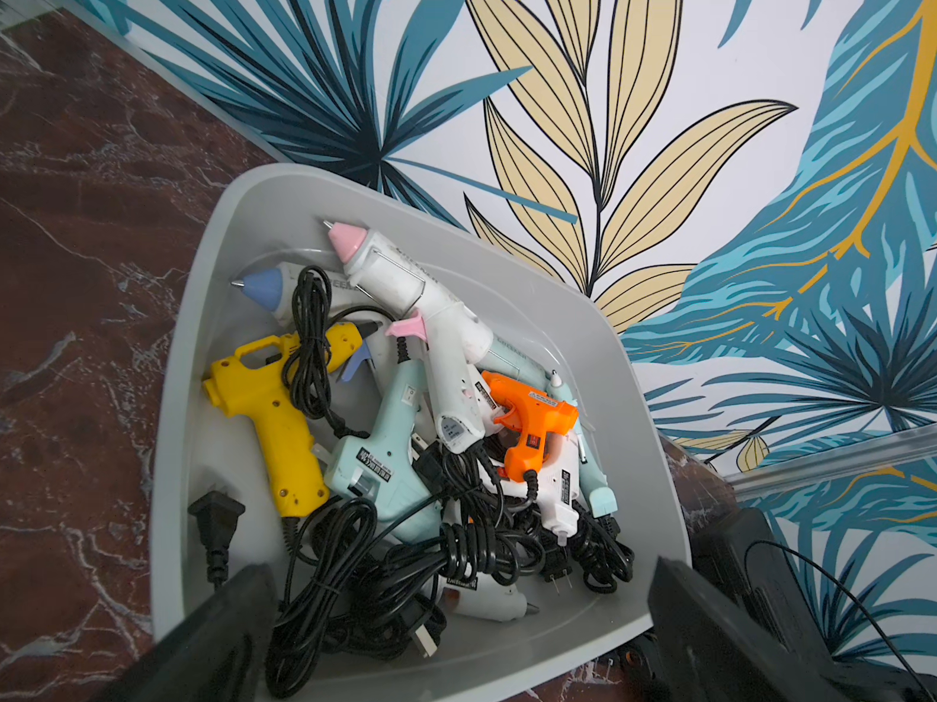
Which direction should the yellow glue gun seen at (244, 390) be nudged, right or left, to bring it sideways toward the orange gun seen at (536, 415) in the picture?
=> Right.
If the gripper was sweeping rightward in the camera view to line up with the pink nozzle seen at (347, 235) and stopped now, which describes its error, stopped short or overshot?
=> Overshot.
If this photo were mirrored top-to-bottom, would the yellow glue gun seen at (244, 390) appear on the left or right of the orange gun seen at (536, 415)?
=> Left.
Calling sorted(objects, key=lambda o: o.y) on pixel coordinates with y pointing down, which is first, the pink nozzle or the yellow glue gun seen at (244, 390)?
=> The pink nozzle.
